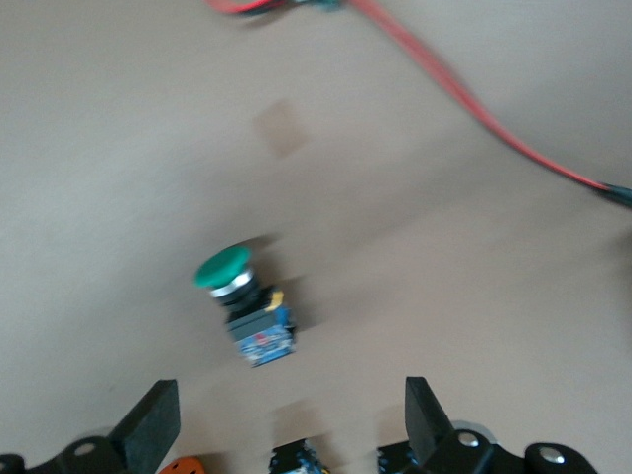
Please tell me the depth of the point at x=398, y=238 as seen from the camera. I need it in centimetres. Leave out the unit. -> 25.5
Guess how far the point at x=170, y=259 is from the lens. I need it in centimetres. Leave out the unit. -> 26.9
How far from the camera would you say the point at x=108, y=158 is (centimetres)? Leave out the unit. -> 24.5
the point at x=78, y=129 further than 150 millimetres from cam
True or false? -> True
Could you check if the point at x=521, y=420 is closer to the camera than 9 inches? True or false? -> False
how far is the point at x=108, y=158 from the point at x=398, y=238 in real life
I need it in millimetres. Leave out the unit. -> 194
